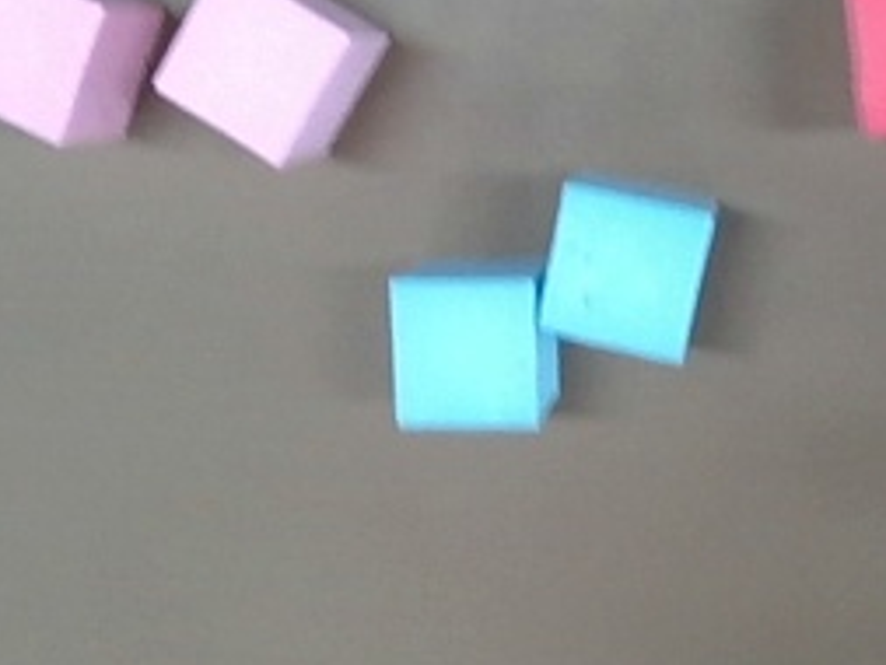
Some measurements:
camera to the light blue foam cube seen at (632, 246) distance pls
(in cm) 54 centimeters
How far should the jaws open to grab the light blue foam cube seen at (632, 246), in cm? 6 centimeters
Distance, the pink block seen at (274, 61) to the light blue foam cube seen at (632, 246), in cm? 16 centimeters
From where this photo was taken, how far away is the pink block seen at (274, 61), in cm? 54 centimeters
